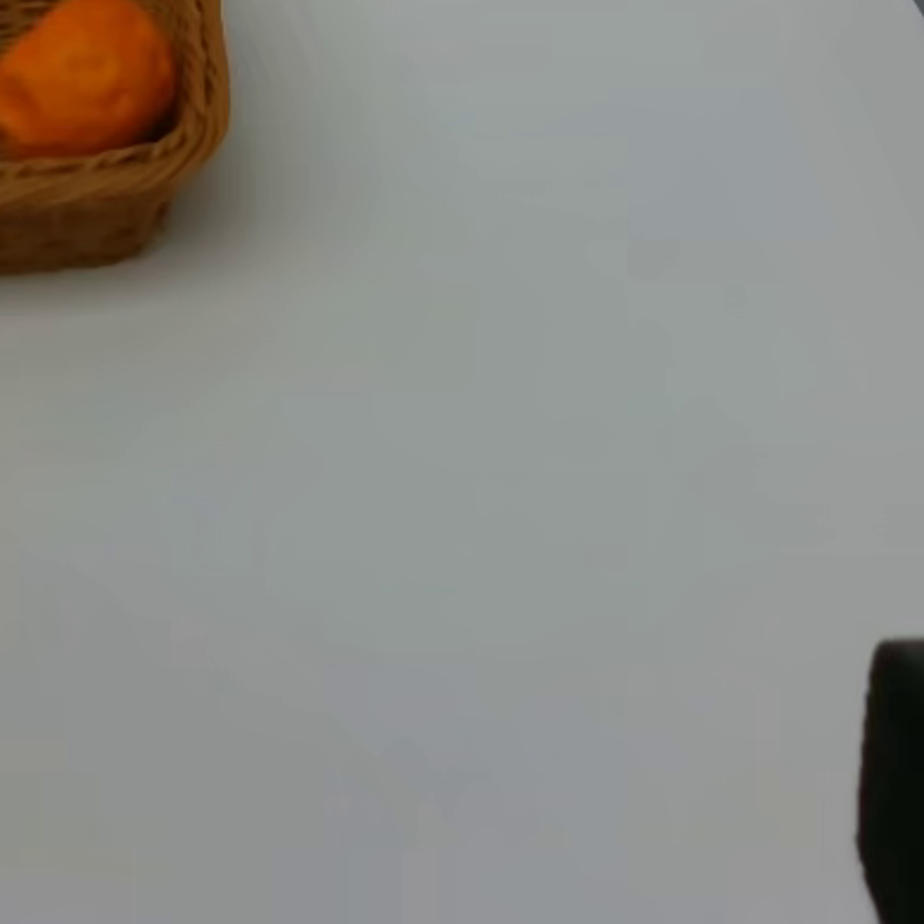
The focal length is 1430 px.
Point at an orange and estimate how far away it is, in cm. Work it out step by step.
Position in the image: (81, 86)
Edge pixels: (15, 150), (155, 22)
Size in pixels = sqrt((155 - 15)^2 + (150 - 22)^2) = 190 px
Real size: about 7.2 cm
Distance from the camera = focal length * real size / size in pixels = 1430 * 7.2 / 190 = 54.2 cm
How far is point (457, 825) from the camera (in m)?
0.396
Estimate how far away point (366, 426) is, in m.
0.498
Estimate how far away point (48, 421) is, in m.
0.503
